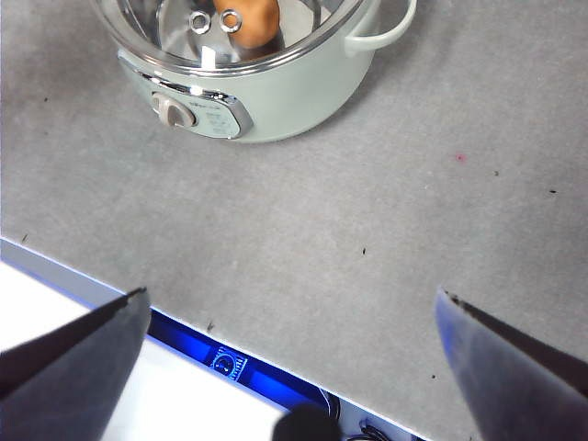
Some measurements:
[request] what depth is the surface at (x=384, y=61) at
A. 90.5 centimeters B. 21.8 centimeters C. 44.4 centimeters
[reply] C
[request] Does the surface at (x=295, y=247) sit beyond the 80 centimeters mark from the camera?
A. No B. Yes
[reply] A
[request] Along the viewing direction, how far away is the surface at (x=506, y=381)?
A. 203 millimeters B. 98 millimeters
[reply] B
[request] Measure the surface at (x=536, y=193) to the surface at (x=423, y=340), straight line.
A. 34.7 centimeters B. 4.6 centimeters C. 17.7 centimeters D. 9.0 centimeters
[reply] C
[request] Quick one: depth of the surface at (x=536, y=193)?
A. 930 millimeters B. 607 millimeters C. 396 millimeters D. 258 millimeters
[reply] C
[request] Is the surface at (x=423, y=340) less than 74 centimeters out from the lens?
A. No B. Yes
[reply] B
